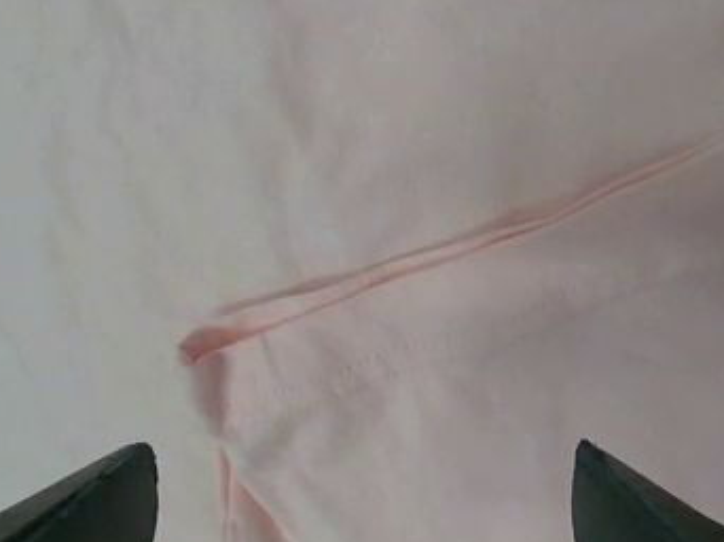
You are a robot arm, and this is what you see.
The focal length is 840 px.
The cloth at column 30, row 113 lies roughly 160 mm from the fingertips.
